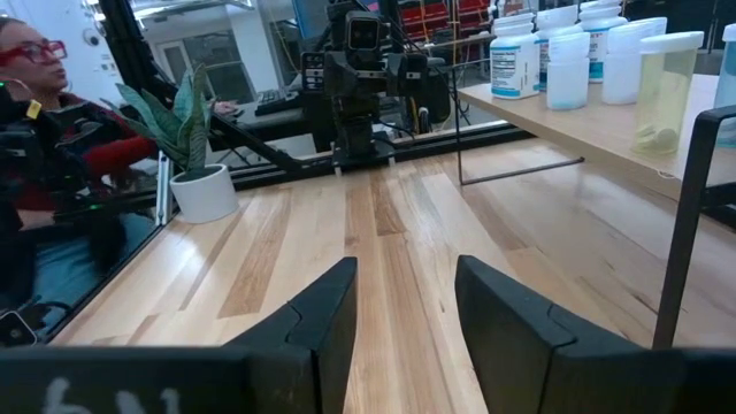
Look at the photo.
Given 19 centimeters, is the surface at column 22, row 306 nearer the camera than that?
1: Yes
2: No
2
Estimate depth: the surface at column 687, row 365.
1: 15.3 centimeters
2: 7.5 centimeters
3: 3.6 centimeters
3
Say the depth of the surface at column 400, row 285.
1: 56.8 centimeters
2: 14.9 centimeters
3: 23.2 centimeters
4: 36.4 centimeters
4
Checking: how far is the surface at column 561, row 200 from the surface at column 705, row 108?
1: 35.2 centimeters
2: 22.4 centimeters
3: 55.2 centimeters
4: 86.7 centimeters
2
